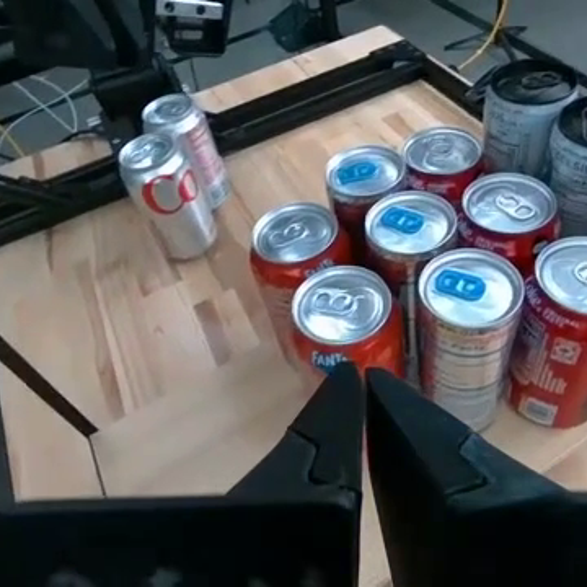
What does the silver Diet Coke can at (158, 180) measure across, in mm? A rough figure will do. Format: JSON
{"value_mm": 60}
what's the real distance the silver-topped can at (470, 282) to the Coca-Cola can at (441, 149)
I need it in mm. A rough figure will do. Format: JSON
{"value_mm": 133}
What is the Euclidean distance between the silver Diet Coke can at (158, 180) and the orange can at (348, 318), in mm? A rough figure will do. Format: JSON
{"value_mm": 291}
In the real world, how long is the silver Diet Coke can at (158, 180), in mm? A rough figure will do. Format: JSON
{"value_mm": 129}
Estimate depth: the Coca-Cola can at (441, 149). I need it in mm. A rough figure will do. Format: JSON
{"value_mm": 365}
